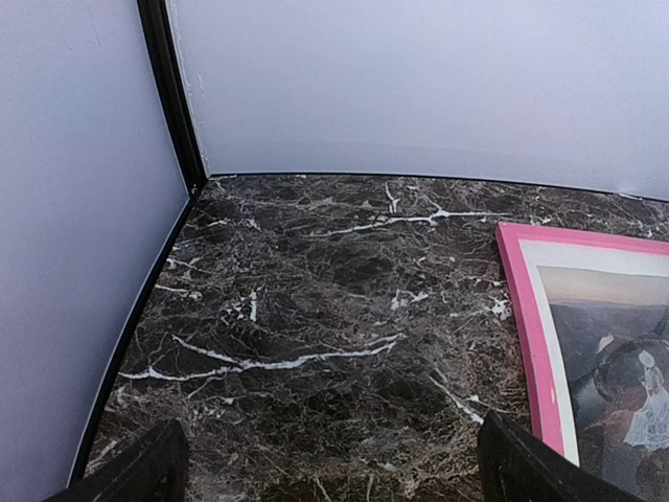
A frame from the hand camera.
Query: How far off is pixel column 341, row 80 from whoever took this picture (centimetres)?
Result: 46.2
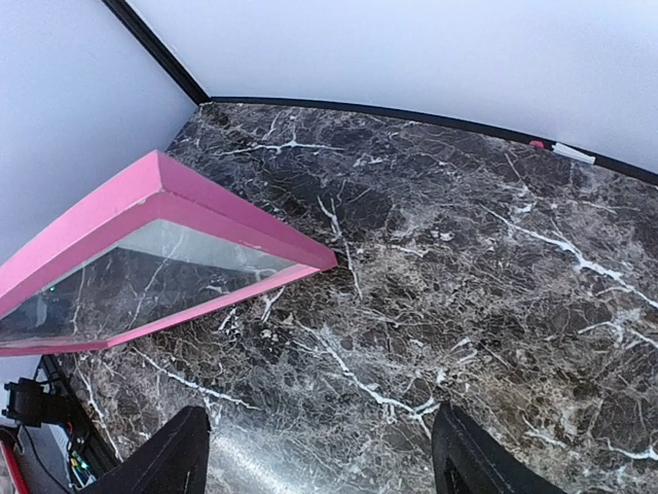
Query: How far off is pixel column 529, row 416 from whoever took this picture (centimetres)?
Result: 28.5
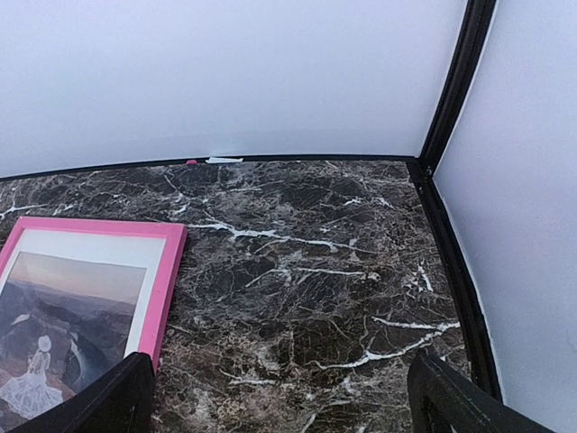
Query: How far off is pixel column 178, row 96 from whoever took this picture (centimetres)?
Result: 44.2
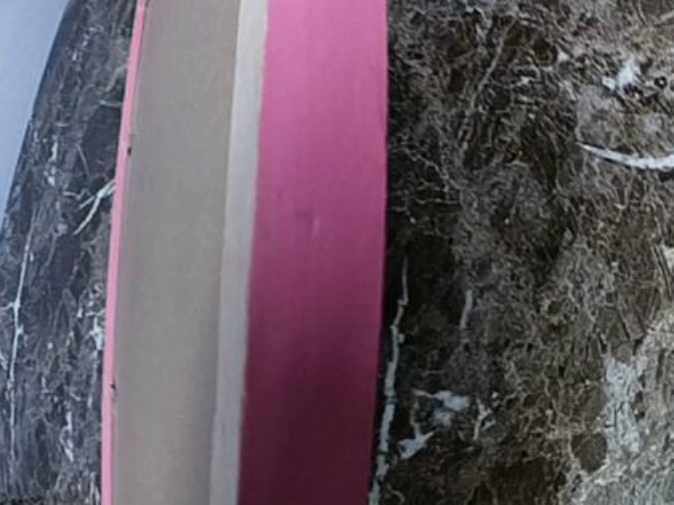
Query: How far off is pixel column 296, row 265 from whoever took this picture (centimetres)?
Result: 7.2
